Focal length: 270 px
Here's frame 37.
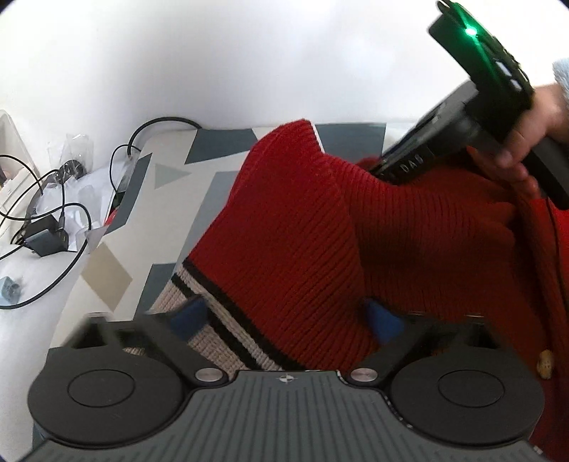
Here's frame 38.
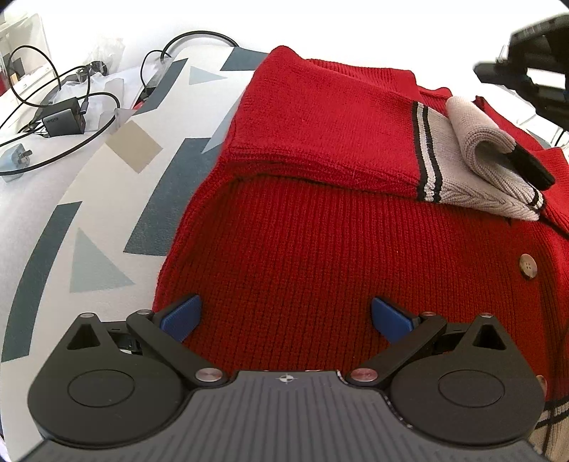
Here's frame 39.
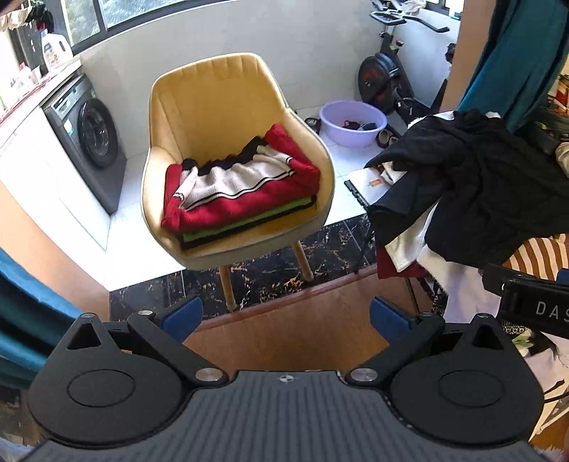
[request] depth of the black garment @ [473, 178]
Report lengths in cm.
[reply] 50.1 centimeters
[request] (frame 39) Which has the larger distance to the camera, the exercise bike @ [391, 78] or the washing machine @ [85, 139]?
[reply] the exercise bike
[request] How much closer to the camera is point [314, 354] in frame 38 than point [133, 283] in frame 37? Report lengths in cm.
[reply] 9.0 centimeters
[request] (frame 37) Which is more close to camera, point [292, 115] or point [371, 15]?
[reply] point [371, 15]
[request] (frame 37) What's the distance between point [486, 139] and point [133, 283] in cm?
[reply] 31.5 centimeters
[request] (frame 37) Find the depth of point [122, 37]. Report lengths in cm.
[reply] 24.2 centimeters
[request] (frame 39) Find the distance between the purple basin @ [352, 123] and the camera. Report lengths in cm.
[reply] 177.5 centimeters
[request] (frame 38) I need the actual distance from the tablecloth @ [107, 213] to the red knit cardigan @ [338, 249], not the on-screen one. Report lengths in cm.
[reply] 17.7 centimeters
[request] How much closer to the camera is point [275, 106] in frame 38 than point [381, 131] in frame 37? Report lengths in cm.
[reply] 13.0 centimeters
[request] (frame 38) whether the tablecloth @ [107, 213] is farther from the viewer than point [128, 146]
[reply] no
